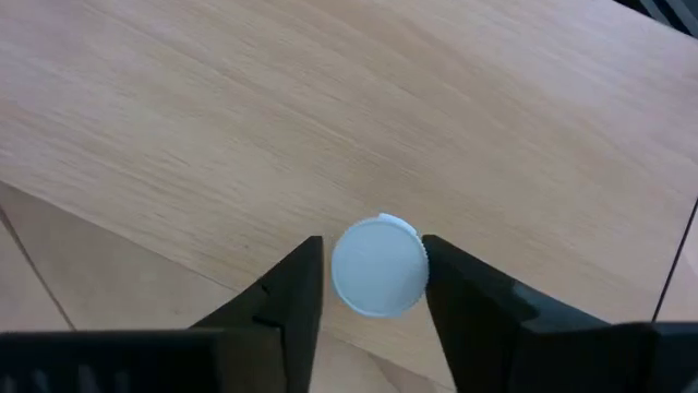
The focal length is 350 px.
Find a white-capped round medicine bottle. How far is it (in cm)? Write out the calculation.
Location: (377, 268)
Edge pixels: (380, 213), (380, 317)
Span in the image = 317 - 213 = 104 px
Physical span ≈ 2.8 cm
Distance from the camera = focal length * physical span / span in the image = 350 * 2.8 / 104 = 9.4 cm
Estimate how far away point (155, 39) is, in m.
0.158
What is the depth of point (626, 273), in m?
0.155
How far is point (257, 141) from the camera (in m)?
0.156
